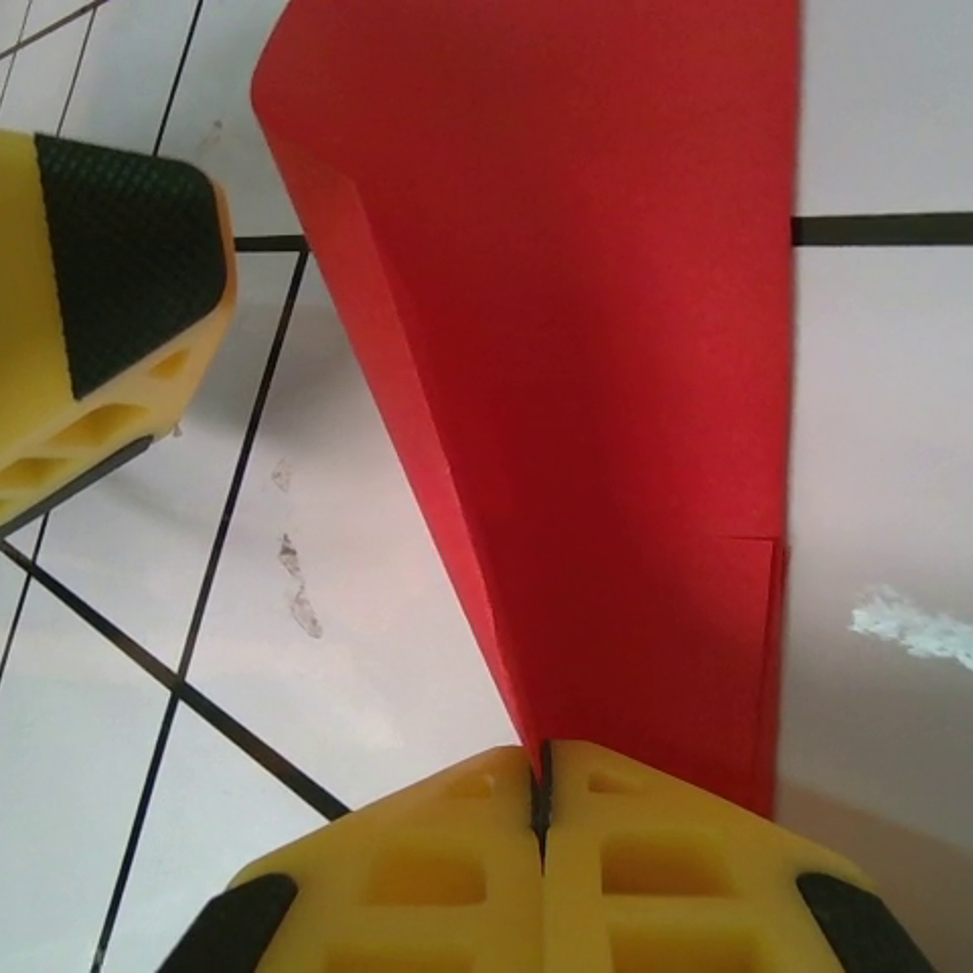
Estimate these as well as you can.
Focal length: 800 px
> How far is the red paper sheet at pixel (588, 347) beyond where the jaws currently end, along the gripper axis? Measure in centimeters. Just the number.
4.5
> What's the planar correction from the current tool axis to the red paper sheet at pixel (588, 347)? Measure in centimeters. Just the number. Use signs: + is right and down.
0.7, -4.0
